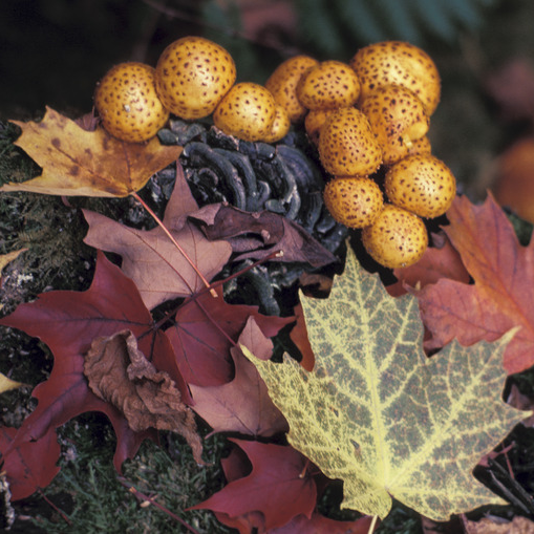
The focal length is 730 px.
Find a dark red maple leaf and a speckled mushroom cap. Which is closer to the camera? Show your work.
Dark red maple leaf: pixel (68, 357), depth: about 27.7 cm
Speckled mushroom cap: pixel (398, 70), depth: about 31.4 cm
Depths: 27.7 < 31.4
Closer: dark red maple leaf
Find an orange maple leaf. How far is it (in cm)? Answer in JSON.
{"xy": [87, 159], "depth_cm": 29.3}
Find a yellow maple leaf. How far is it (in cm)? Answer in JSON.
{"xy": [391, 403], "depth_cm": 27.9}
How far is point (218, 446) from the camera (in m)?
0.301
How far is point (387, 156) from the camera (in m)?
0.303
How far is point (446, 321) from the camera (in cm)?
31.1
